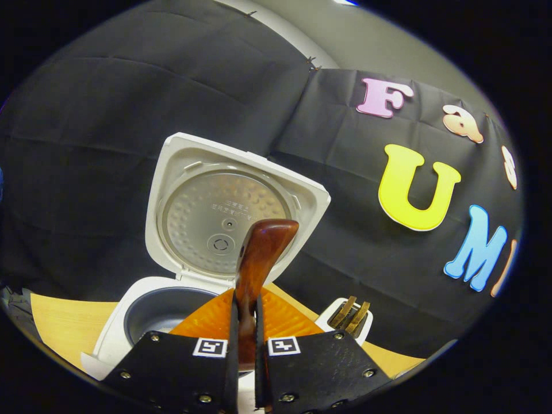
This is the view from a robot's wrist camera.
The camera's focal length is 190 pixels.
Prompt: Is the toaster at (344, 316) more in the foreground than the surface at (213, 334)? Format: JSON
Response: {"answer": false}

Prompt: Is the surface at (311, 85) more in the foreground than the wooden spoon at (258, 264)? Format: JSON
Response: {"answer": false}

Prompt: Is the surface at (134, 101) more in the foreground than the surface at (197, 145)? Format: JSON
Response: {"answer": false}

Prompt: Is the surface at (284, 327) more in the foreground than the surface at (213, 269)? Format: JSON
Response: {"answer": true}

